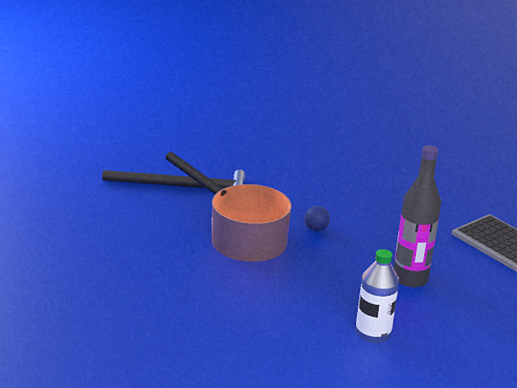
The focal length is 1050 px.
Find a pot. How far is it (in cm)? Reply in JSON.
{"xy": [244, 209], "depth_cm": 234.9}
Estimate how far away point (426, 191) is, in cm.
208.3
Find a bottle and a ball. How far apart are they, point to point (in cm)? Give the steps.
Bottle: at (418, 225), depth: about 210.5 cm
Ball: at (317, 218), depth: about 231.6 cm
Gap in the image plane: about 19.2 cm
Depth gap = 231.6 - 210.5 = 21.1 cm
Distance = sqrt(gap in the image plane^2 + depth gap^2) = sqrt(19.2^2 + 21.1^2) = 28.5 cm
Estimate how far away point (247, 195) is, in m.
2.333
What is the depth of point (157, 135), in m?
2.725
